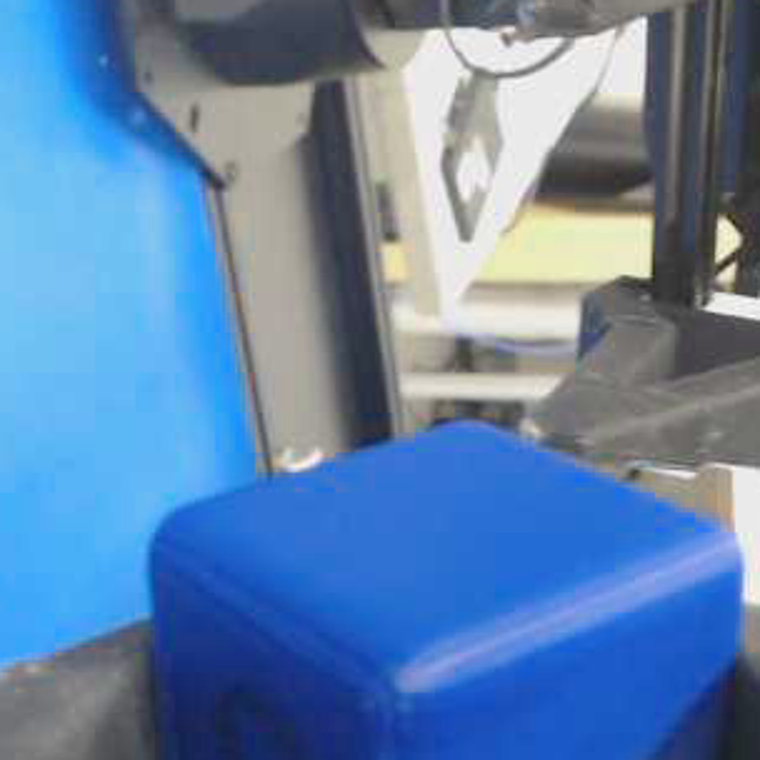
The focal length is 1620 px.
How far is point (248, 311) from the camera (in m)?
0.74
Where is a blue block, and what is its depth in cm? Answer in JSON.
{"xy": [446, 648], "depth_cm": 12.4}
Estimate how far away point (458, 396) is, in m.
2.46
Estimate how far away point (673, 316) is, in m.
0.32
